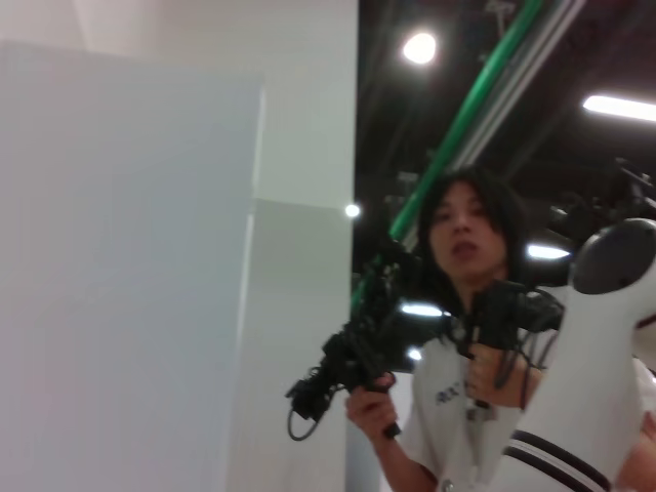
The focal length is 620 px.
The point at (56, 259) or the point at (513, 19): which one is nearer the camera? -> point at (56, 259)
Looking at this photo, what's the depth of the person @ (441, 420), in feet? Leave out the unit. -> 3.8
